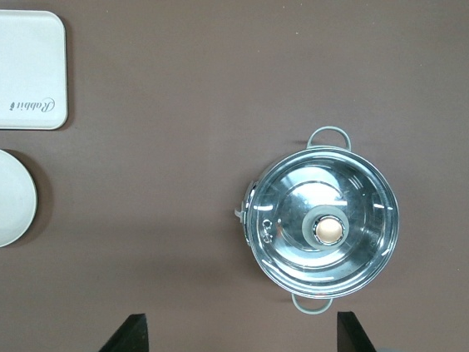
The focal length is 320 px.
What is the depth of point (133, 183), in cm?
63.7
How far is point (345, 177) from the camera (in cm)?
57.8
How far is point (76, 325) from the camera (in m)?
0.660
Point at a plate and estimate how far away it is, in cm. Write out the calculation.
Position in the image: (11, 199)
Endpoints: (16, 159), (16, 240)
Size in the image = 240 − 159 = 81 px
Actual size ≈ 15.8 cm
Distance from the camera = focal length × actual size / size in the image = 320 × 15.8 / 81 = 62.4 cm
